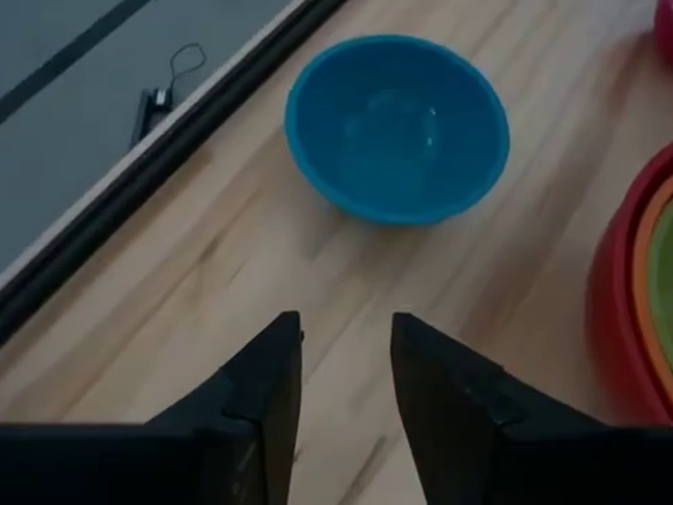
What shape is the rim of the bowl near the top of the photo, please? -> The rim of the bowl is round.
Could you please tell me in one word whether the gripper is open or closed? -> Open
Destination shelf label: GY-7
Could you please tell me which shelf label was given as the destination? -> Shelf label GY-7
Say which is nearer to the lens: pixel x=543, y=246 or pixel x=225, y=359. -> Pixel x=225, y=359.
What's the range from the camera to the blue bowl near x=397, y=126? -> Around 14.7 in.
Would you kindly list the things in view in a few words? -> Bowls, gripper fingers, wooden surface, small dark object
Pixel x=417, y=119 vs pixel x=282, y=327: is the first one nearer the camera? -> No.
